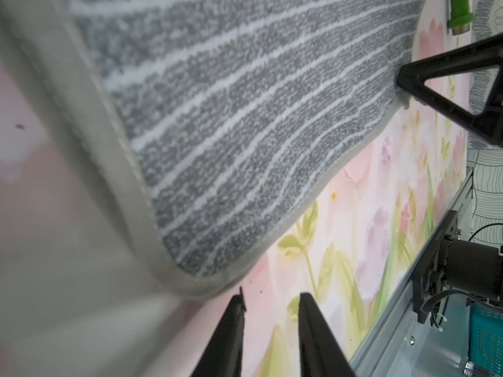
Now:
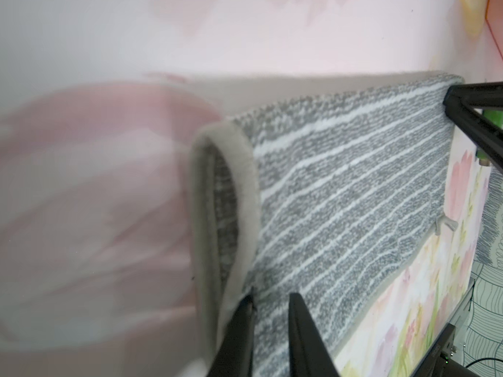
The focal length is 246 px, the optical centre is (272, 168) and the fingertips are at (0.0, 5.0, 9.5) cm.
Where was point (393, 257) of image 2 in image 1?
[355, 125]
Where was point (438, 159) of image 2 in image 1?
[392, 21]
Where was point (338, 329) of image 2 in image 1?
[292, 197]
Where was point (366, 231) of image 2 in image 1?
[309, 89]
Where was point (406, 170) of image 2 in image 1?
[346, 22]
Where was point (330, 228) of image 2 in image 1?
[255, 74]
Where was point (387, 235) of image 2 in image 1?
[341, 98]
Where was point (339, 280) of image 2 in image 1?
[285, 144]
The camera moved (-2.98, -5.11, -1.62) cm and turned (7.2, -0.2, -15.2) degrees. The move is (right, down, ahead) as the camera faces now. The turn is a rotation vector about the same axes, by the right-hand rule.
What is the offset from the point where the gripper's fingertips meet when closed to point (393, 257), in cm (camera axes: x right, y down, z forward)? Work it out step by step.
In image 1: (355, 125)
Lens distortion: small, but non-square pixels can throw off triangulation
Estimated depth ≈ 18.8 cm
Right of the camera ≈ 9.3 cm
Down from the camera ≈ 6.4 cm
Offset = (right, down, depth) - fingertips = (9.3, 6.4, 18.8) - (0.0, 5.0, 9.5) = (9.3, 1.4, 9.3) cm
Between the fingers? no
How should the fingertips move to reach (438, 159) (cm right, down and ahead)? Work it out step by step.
In image 1: (392, 21)
Lens distortion: small, but non-square pixels can throw off triangulation
Estimated depth ≈ 22.5 cm
Right of the camera = (x - centre x) * depth / focal length = (438 - 272) * 22.5 / 246 = 15.2 cm
Down from the camera = (y - centre y) * depth / focal length = (159 - 168) * 22.5 / 246 = -0.8 cm
Offset = (right, down, depth) - fingertips = (15.2, -0.8, 22.5) - (0.0, 5.0, 9.5) = (15.2, -5.8, 13.0) cm
Between the fingers? no
